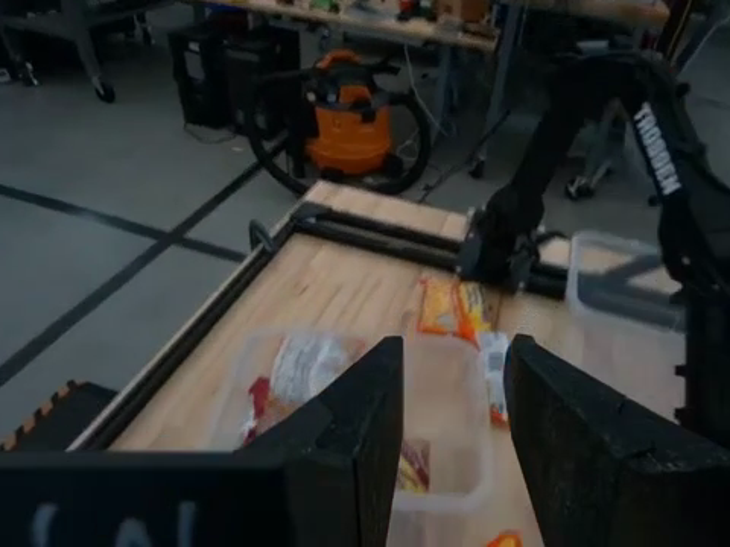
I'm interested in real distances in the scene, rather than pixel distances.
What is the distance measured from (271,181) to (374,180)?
0.59m

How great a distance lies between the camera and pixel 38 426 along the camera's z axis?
157.6 cm

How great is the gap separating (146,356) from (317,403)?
1958 mm

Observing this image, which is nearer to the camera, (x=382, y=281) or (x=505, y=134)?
(x=382, y=281)

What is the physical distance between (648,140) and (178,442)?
61.3 cm

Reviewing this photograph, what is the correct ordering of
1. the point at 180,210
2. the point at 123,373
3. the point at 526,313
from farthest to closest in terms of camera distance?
the point at 180,210, the point at 123,373, the point at 526,313

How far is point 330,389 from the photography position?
7.9 cm

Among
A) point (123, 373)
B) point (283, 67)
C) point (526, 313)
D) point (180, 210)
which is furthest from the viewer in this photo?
point (283, 67)

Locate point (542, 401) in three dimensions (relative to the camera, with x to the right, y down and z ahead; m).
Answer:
(0.030, 0.022, 0.080)

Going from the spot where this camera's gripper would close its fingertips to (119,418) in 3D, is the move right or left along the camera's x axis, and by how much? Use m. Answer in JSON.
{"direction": "left", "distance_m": 0.310}

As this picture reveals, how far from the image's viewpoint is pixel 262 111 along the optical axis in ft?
9.70

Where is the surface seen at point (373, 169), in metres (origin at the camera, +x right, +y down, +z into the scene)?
(0.054, -0.596, 2.837)

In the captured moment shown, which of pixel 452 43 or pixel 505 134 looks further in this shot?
pixel 505 134

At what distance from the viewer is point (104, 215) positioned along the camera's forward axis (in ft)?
8.39

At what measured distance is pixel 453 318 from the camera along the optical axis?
74.1cm

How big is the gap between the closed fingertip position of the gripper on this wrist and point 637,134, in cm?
47.3

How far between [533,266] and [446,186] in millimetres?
2127

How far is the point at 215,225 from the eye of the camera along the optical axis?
2513mm

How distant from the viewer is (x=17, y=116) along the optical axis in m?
3.34

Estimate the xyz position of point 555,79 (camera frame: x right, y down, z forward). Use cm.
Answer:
(21.8, -22.2, 54.3)

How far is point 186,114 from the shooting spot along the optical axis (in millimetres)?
3395

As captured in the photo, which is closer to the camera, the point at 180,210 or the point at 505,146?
the point at 180,210

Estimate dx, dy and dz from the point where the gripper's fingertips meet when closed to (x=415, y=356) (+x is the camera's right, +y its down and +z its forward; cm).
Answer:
(5.4, 10.1, 60.7)

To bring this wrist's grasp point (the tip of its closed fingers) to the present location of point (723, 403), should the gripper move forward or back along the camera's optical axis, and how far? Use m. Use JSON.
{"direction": "forward", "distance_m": 0.284}

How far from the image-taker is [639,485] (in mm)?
52

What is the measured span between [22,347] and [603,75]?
208.0 centimetres

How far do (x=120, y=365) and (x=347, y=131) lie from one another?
1.56 metres
